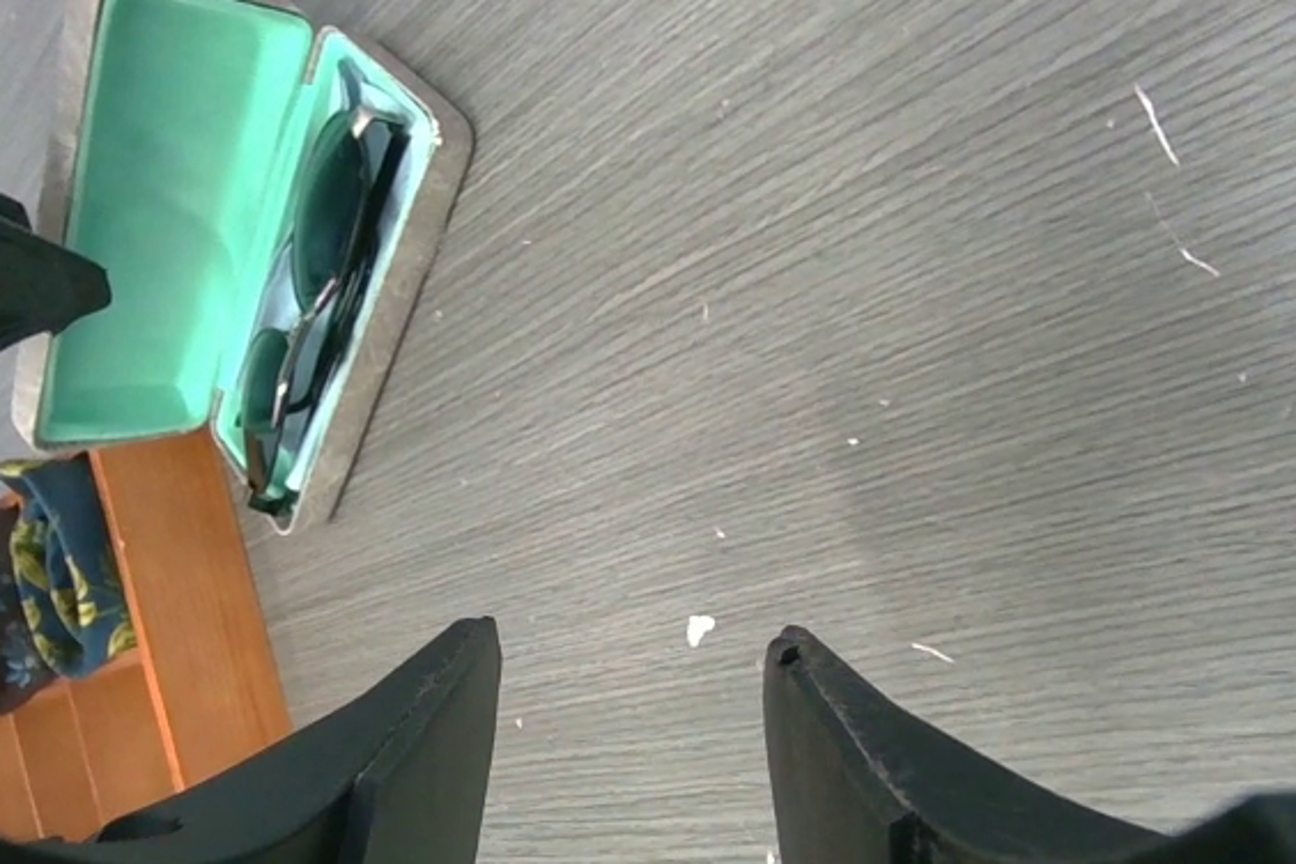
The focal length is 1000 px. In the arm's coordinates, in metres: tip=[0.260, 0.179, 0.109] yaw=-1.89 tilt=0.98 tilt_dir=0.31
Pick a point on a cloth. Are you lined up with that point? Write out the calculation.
Cloth: pixel (63, 492)
Spot straight below the gripper: (913, 561)
Offset right in the picture: about -0.310 m
Offset up in the picture: about 0.001 m
Picture right, in the arm's axes = (cos(yaw), sin(yaw)) = (cos(-1.89), sin(-1.89)) = (-0.314, -0.949)
Picture up, in the arm's axes = (-sin(yaw), cos(yaw)) = (0.949, -0.314)
Move = offset right * picture right + offset up * picture up = -0.310 * (-0.314, -0.949) + 0.001 * (0.949, -0.314) = (0.098, 0.294) m
Goal = tip + move = (0.260, 0.179) + (0.098, 0.294) = (0.358, 0.473) m
Length of the move = sqrt(0.098^2 + 0.294^2) = 0.310 m
Lined up (within 0.02 m)? 0.310 >= 0.02, so no
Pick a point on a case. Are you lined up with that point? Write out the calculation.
Case: pixel (198, 99)
Spot straight below the gripper: (913, 561)
Offset right in the picture: about -0.206 m
Offset up in the picture: about 0.125 m
Picture right, in the arm's axes = (cos(yaw), sin(yaw)) = (cos(-1.89), sin(-1.89)) = (-0.314, -0.949)
Picture up, in the arm's axes = (-sin(yaw), cos(yaw)) = (0.949, -0.314)
Move = offset right * picture right + offset up * picture up = -0.206 * (-0.314, -0.949) + 0.125 * (0.949, -0.314) = (0.183, 0.156) m
Goal = tip + move = (0.260, 0.179) + (0.183, 0.156) = (0.443, 0.335) m
Length of the move = sqrt(0.183^2 + 0.156^2) = 0.240 m
Lined up (within 0.02 m)? 0.240 >= 0.02, so no
